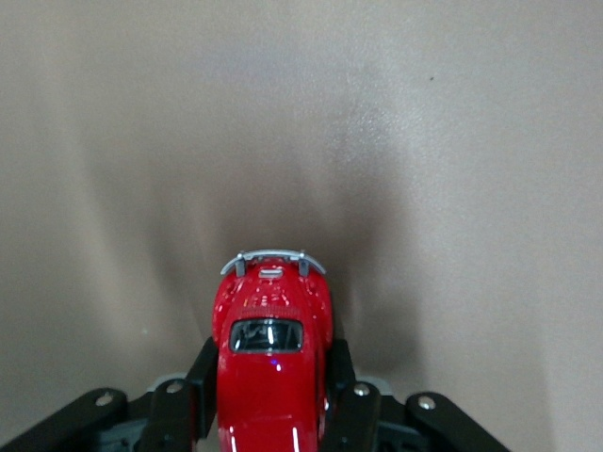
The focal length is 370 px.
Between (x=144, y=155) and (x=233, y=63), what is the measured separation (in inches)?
2.08

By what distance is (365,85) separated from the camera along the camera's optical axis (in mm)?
144

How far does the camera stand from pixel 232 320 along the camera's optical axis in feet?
0.420

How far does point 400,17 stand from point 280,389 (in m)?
0.143

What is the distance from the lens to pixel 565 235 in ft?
0.483

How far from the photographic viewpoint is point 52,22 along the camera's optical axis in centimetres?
14.7

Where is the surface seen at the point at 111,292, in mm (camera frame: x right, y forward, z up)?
(-86, 161, -29)

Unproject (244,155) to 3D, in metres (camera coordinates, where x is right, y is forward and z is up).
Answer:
(-0.024, 0.150, 0.029)

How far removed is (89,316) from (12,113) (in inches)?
3.67

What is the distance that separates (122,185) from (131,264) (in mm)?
34

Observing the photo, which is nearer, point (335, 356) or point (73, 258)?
point (335, 356)

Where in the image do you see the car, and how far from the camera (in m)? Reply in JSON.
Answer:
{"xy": [271, 357], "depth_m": 0.121}

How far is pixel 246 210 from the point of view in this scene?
15.3 centimetres

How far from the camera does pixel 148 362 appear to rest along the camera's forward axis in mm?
165

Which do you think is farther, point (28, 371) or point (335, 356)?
point (28, 371)

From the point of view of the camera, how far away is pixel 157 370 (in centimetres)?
16.5

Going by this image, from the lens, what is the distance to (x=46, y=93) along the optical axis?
0.495ft
